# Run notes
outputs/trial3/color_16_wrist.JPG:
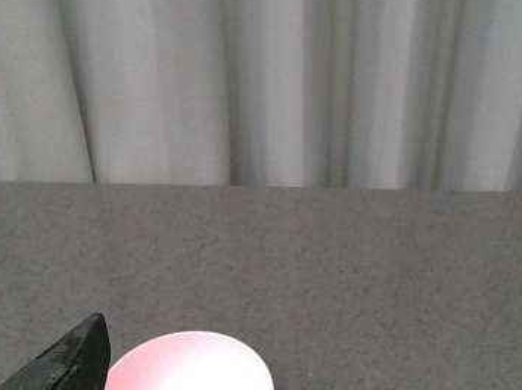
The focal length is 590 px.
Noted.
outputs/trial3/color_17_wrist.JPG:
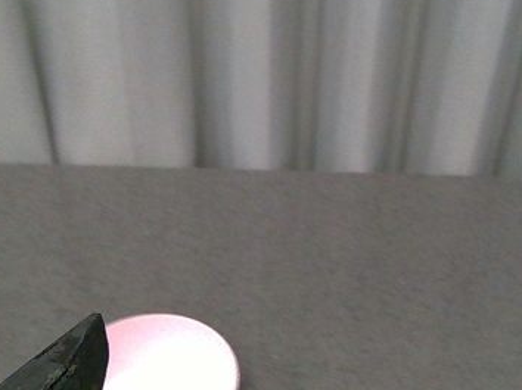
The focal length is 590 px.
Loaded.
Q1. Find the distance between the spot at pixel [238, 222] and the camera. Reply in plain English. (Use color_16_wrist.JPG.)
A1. It's roughly 666 mm from the lens.

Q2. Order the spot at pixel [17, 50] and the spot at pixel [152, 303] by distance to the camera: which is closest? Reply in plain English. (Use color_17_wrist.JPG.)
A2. The closer one is the spot at pixel [152, 303].

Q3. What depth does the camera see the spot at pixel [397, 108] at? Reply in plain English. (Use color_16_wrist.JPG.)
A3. It's roughly 685 mm from the lens.

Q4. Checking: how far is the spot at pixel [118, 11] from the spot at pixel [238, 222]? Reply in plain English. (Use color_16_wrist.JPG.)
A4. Just about 264 mm.

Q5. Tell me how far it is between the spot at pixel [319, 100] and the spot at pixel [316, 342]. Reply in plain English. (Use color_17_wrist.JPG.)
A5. Approximately 335 mm.

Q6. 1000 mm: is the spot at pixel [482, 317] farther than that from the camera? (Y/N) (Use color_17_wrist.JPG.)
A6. N.

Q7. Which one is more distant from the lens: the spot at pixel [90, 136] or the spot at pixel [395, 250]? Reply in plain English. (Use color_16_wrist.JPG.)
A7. The spot at pixel [90, 136] is more distant.

